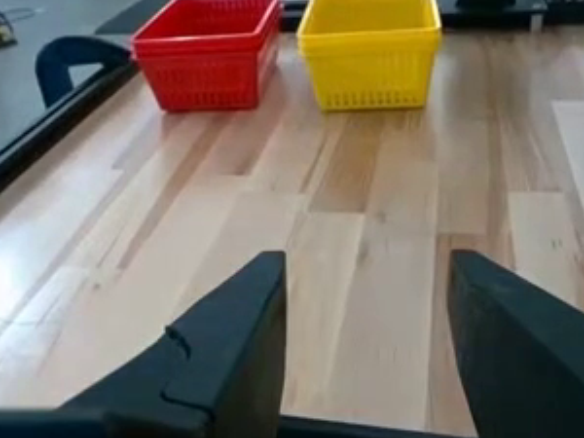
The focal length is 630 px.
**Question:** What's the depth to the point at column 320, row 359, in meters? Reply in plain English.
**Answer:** The camera is separated from the point at column 320, row 359 by 0.31 meters.

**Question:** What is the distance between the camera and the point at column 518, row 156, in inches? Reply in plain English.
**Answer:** Seen from the camera, the point at column 518, row 156 lies at a depth of 18 inches.

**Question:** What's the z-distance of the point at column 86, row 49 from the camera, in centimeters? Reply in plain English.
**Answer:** Looking through the camera, the point at column 86, row 49 is about 65 centimeters away.

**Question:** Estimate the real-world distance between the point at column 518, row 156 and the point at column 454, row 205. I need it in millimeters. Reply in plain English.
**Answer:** The actual distance between the point at column 518, row 156 and the point at column 454, row 205 is close to 82 millimeters.

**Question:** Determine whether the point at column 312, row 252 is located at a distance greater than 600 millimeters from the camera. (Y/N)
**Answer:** N

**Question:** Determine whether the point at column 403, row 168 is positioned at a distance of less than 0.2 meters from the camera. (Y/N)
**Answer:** N

